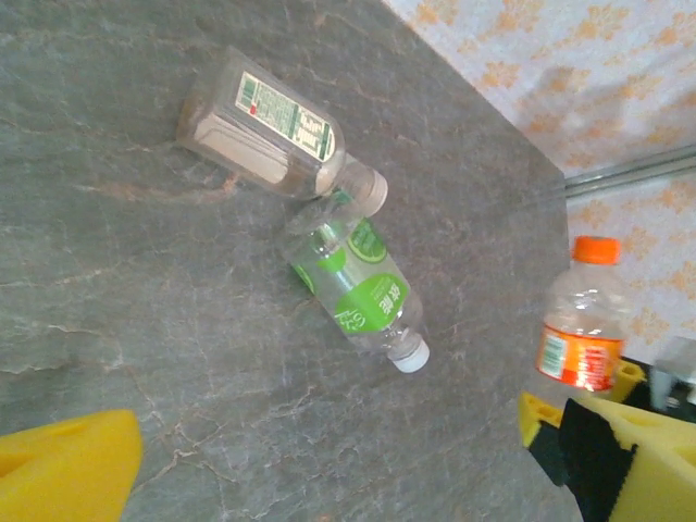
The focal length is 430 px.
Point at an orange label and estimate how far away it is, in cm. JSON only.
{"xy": [581, 361], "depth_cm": 31.2}
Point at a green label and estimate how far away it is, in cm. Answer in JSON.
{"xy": [368, 309], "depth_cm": 31.2}
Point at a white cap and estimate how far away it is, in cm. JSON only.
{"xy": [411, 363], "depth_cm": 35.8}
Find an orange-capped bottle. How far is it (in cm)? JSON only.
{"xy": [588, 305], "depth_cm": 31.0}
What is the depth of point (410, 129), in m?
0.473
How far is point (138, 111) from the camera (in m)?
0.270
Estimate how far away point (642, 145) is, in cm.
69.3
